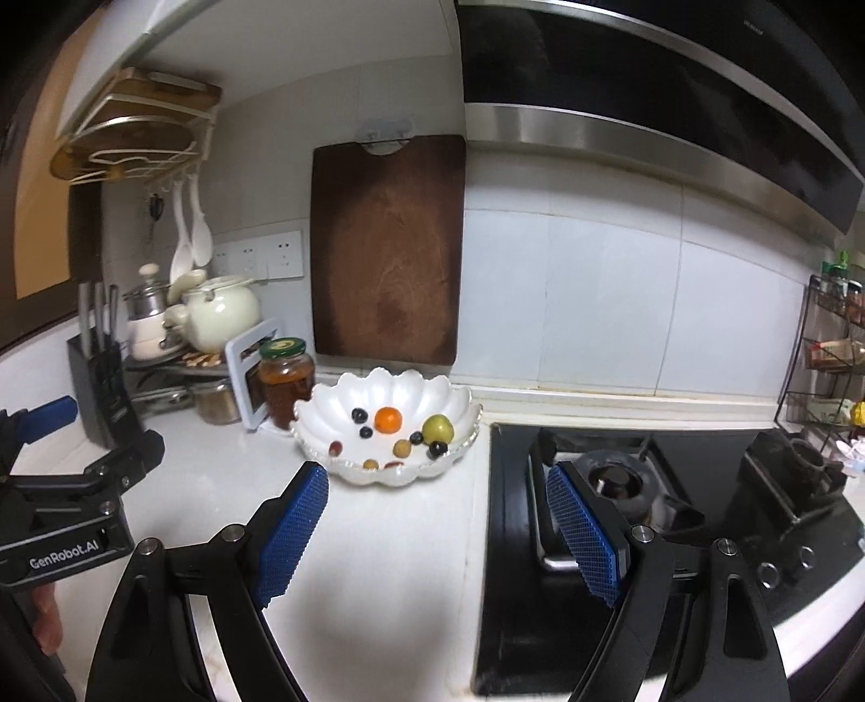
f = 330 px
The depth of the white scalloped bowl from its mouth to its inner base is 59 millimeters.
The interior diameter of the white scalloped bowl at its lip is 267 millimeters.
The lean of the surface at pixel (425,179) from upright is 1 deg.
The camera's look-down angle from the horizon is 20 deg.
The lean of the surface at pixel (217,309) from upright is 12 deg.
